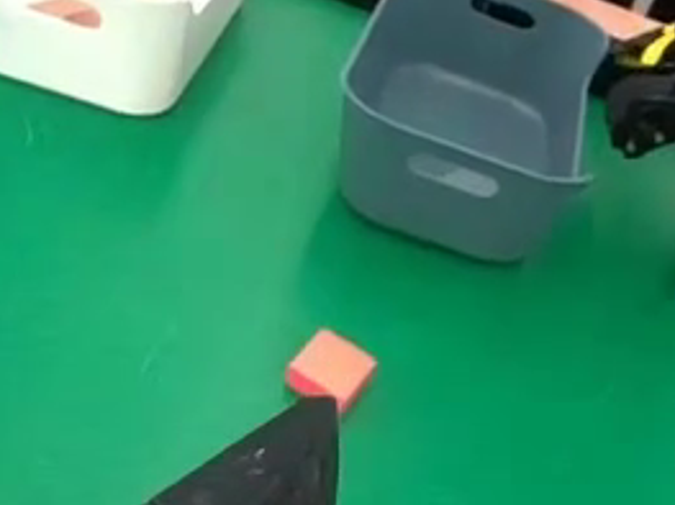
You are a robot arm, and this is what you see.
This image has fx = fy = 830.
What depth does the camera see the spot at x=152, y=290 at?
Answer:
421mm or so.
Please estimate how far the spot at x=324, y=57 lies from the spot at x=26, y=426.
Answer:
They're about 344mm apart.
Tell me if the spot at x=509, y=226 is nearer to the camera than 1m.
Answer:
Yes
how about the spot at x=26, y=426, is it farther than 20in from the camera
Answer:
No
